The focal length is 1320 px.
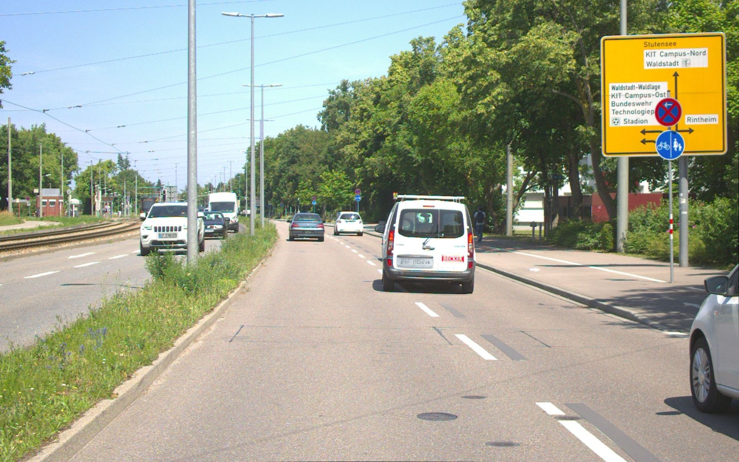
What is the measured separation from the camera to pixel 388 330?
16.4 meters

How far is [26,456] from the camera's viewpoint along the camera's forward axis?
711 cm

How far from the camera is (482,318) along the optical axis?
18.6 m

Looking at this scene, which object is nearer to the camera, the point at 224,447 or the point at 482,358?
the point at 224,447

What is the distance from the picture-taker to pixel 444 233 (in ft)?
79.5

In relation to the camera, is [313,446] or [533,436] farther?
[533,436]

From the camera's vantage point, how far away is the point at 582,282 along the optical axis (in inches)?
1051

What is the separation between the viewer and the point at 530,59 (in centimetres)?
4532

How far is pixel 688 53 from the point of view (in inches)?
1274

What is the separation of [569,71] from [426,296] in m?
22.3

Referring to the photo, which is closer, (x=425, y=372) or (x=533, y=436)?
(x=533, y=436)

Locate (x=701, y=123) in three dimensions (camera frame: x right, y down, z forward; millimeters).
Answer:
(8202, -2514, 32290)

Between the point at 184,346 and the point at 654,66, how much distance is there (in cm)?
2194

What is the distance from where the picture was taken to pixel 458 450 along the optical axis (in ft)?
27.0

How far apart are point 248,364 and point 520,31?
40.2 meters

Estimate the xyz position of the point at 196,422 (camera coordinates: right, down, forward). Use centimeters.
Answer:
(-120, 137, 927)

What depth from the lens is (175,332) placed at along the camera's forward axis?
44.5 ft

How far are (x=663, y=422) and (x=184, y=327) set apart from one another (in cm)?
629

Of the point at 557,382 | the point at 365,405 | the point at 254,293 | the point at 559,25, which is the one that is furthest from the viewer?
the point at 559,25

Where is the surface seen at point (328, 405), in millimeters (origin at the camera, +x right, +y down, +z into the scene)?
(-297, 1363, 10087)

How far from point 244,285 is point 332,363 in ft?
34.1

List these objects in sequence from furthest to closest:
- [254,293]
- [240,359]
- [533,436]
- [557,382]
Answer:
[254,293] → [240,359] → [557,382] → [533,436]

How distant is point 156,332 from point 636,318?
9.03 m
